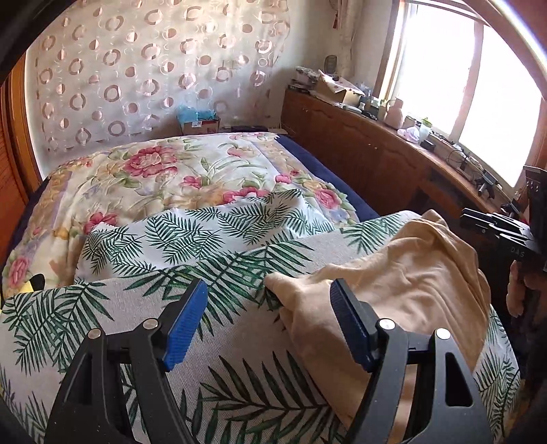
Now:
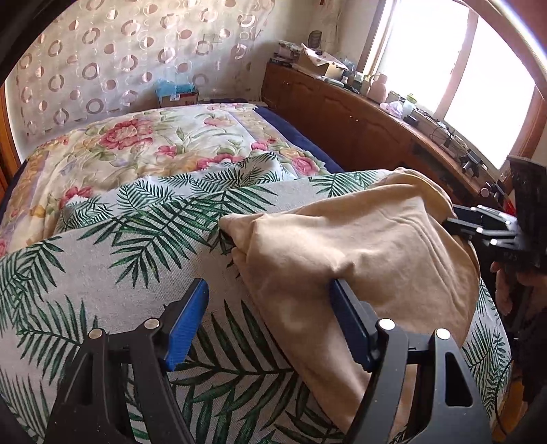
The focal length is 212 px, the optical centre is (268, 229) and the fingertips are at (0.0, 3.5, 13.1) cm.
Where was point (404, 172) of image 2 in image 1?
[426, 218]
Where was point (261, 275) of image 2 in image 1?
[306, 333]
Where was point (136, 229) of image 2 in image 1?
[185, 284]
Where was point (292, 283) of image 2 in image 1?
[332, 339]
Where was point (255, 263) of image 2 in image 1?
[302, 321]
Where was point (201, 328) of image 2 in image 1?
[253, 374]
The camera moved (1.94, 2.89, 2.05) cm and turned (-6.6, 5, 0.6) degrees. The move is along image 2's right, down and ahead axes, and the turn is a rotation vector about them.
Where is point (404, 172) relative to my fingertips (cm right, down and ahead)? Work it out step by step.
Match in image 1: (426, 218)
Lens distortion: too large to triangulate
Estimated depth ≈ 20.3 cm
Right of the camera ≈ 15.9 cm
Down from the camera ≈ -6.6 cm
From the fingertips = (right, down, depth) − fingertips = (15.9, -6.6, 20.3) − (0.0, 3.5, 13.1) = (15.9, -10.1, 7.2) cm
Between the fingers? no
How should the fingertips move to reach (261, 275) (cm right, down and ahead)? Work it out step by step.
Match in image 1: (306, 333)
Lens distortion: too large to triangulate
Estimated depth ≈ 12.4 cm
Right of the camera = (x − centre x) × depth ÷ focal length = (261 − 268) × 12.4 ÷ 212 = -0.4 cm
Down from the camera = (y − centre y) × depth ÷ focal length = (275 − 229) × 12.4 ÷ 212 = 2.7 cm
From the fingertips = (right, down, depth) − fingertips = (-0.4, 2.7, 12.4) − (0.0, 3.5, 13.1) = (-0.4, -0.8, -0.7) cm
Between the fingers? yes
